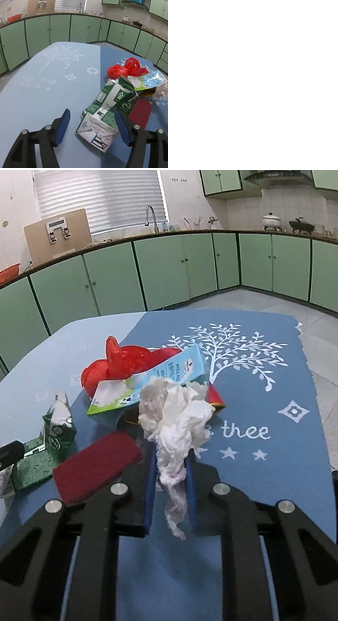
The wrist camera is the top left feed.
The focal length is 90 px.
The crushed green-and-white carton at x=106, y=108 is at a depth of 14.6 cm.
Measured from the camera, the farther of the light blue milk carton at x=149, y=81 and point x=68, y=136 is the light blue milk carton at x=149, y=81.
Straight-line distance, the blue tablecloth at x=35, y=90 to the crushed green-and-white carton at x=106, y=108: 15.8 cm.
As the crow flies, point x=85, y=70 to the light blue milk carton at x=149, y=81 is 17.8 cm.
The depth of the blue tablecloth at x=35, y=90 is 17.8 cm.
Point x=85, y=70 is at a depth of 24.7 cm.
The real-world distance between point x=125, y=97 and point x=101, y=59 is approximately 20.7 cm.
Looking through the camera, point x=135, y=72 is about 18.6 cm away.
